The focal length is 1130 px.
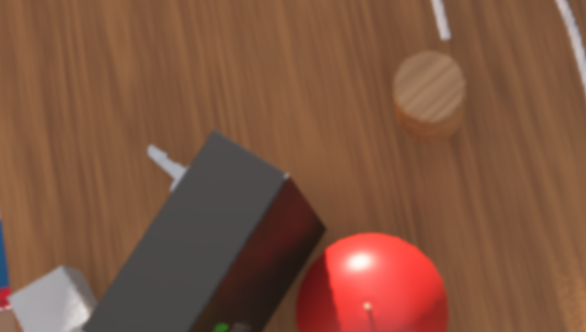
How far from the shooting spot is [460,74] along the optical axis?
1.859 ft

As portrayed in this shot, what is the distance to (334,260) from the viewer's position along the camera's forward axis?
0.554 meters

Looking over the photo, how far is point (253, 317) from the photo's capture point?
0.560 m

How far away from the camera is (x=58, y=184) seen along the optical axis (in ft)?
2.102

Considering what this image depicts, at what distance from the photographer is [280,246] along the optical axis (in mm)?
520

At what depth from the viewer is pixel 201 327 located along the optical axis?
1.517ft

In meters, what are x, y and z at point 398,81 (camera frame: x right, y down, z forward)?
(0.053, -0.042, 0.570)

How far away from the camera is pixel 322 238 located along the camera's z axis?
61.7 centimetres

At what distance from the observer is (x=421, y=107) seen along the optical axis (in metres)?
0.566

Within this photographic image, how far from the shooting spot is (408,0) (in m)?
0.636
